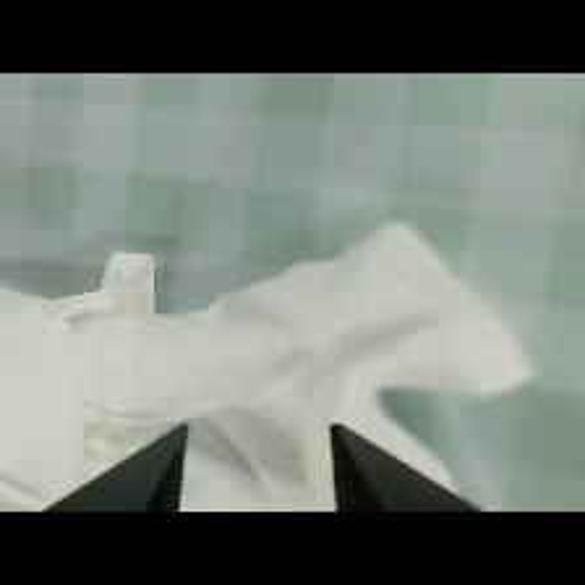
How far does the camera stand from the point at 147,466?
15.6cm

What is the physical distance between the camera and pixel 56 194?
39.1 cm

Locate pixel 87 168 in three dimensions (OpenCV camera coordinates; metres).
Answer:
(-0.106, -0.100, 0.380)

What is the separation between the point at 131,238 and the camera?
375 mm

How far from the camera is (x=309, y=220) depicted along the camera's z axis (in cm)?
33.4

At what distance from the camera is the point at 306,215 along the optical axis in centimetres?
33.4

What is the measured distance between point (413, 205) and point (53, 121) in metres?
0.234

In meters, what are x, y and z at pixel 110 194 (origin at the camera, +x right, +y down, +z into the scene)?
(-0.090, -0.082, 0.377)

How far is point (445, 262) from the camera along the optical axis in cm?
31.0

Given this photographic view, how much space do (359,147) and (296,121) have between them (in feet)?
0.127

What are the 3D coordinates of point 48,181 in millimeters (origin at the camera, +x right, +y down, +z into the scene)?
(-134, -94, 391)

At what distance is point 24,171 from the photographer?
39.6 cm

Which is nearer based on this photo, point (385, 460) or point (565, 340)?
point (385, 460)

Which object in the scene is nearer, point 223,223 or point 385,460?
point 385,460

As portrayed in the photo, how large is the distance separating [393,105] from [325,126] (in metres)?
0.037

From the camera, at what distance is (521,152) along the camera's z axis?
295mm

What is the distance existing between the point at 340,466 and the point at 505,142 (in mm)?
203

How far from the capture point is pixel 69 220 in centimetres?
38.9

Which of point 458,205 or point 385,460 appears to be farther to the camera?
point 458,205

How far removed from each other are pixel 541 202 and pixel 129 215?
0.764 ft
